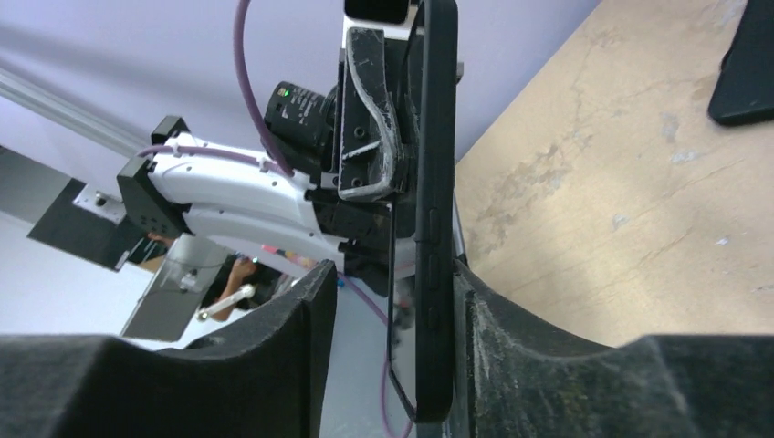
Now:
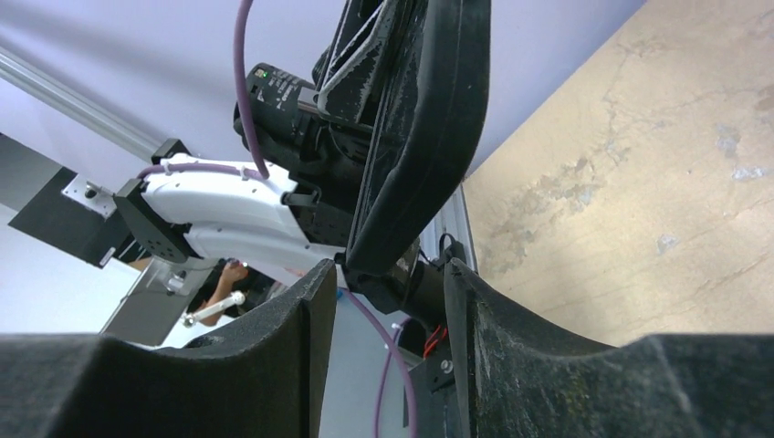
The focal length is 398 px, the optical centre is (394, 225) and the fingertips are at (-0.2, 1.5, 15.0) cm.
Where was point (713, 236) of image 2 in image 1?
[654, 214]
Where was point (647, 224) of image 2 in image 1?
[604, 204]
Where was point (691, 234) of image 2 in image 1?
[638, 213]
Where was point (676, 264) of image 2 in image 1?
[626, 238]
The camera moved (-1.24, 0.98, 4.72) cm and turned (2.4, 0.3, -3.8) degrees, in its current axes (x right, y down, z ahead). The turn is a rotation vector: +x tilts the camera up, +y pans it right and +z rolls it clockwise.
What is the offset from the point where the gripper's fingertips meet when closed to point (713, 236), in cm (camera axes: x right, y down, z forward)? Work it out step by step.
Match in image 1: (654, 214)
Lens distortion: small
Corrected for the turn = (654, 214) rotated by (-2.4, -0.3, 3.8) degrees = (651, 248)
Parallax in x = 651 - 713 = -62 px
Pixels from centre = 651 - 394 = 257 px
Depth = (focal length * move right - pixels from centre * move ahead) / parallax = (398 * (-1.24) - 257 * 4.72) / (-62) = (-493.52 - 1213.04) / (-62) = -1706.56 / (-62) = 27.5 cm
Right of the camera: about 22.4 cm
Down from the camera: about 0.8 cm
From the fingertips = (right, down, depth) - fingertips = (22.4, 0.8, 27.5) - (-0.2, 1.5, 15.0) = (22.6, -0.7, 12.5) cm
Would closing now pinch that exact spot? no
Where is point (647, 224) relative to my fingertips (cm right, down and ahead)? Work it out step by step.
Match in image 1: (604, 204)
Lens distortion: small
Corrected for the turn = (604, 204) rotated by (-2.4, -0.3, 3.8) degrees = (602, 235)
Parallax in x = 602 - 647 = -45 px
Pixels from centre = 602 - 394 = 208 px
Depth = (focal length * move right - pixels from centre * move ahead) / parallax = (398 * (-1.24) - 208 * 4.72) / (-45) = (-493.52 - 981.76) / (-45) = -1475.28 / (-45) = 32.8 cm
Right of the camera: about 21.1 cm
Down from the camera: about -0.1 cm
From the fingertips = (right, down, depth) - fingertips = (21.1, -0.1, 32.8) - (-0.2, 1.5, 15.0) = (21.3, -1.6, 17.8) cm
Would closing now pinch that exact spot? no
